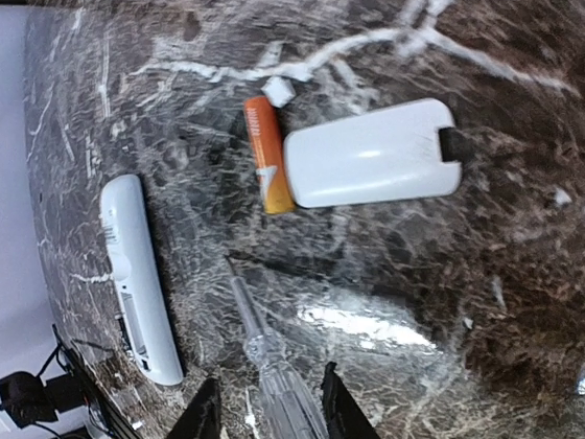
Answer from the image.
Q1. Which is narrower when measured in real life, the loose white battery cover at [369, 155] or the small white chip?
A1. the small white chip

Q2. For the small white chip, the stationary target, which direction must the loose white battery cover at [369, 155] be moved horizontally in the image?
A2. left

